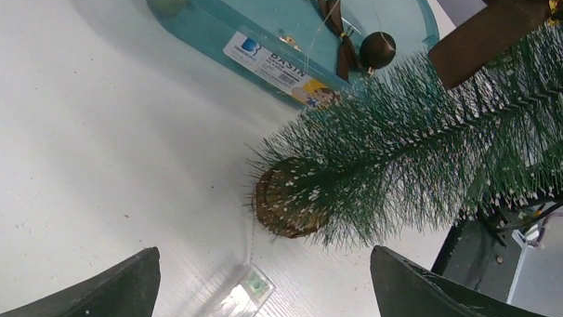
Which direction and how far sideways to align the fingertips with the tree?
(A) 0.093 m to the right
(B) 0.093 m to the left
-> (A)
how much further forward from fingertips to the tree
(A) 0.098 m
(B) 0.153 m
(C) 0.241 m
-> (A)
